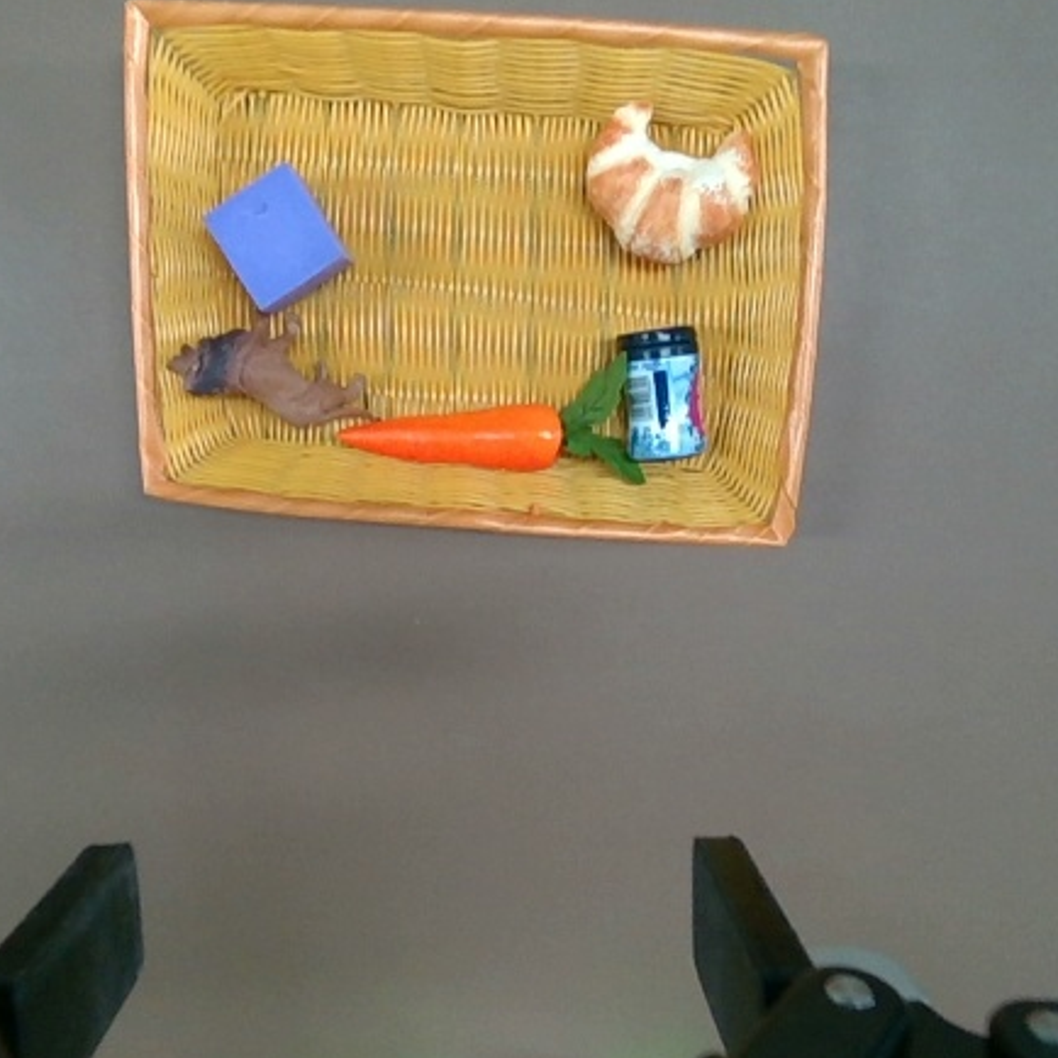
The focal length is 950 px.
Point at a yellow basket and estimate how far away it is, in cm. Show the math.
Pixel: (440, 130)
Edge pixels: (132, 255), (819, 289)
Size in the image = sqrt((819 - 132)^2 + (289 - 255)^2) = 688 px
True size: about 39.4 cm
Distance = focal length * true size / size in the image = 950 * 39.4 / 688 = 54.4 cm
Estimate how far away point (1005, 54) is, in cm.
56.9
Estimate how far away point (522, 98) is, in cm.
56.8
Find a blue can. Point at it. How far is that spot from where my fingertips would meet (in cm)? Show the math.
Where the fingertips would meet: at (418, 854), depth: about 16.4 cm
Blue can: at (661, 354), depth: about 56.3 cm
Forward = object depth - fingertip depth = 56.3 - 16.4 = 39.9 cm
Right of the fingertips: about 11.9 cm
Down from the fingertips: about -15.3 cm
Total distance = sqrt(forward^2 + right^2 + down^2) = sqrt(39.9^2 + 11.9^2 + (-15.3)^2) = 44.4 cm
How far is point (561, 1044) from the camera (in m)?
0.687
